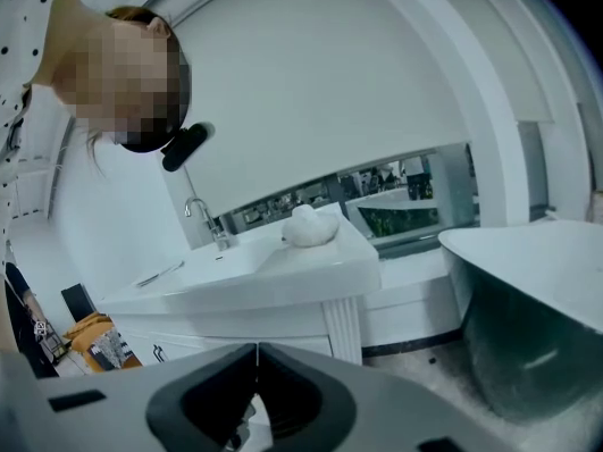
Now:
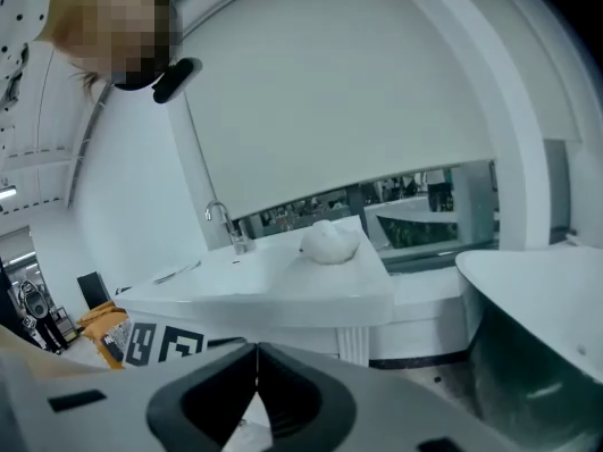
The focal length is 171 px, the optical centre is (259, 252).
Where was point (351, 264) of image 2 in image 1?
[333, 243]
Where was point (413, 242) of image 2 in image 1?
[395, 230]
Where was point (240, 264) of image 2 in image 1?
[223, 259]
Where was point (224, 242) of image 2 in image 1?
[206, 240]
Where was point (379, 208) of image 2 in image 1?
[360, 201]
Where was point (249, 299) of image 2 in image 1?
[230, 281]
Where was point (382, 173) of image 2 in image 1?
[360, 161]
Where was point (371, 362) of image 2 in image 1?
[364, 349]
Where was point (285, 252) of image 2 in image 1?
[268, 244]
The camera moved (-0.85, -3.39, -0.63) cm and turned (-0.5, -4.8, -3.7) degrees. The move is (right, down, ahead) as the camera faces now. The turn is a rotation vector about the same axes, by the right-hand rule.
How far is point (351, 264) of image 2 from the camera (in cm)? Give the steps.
Same point in image 1: (333, 243)
Lens distortion: too large to triangulate
Depth by eye ≈ 32.7 cm
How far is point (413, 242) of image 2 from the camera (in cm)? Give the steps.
Same point in image 1: (395, 230)
Lens distortion: too large to triangulate
Depth by eye ≈ 112.5 cm
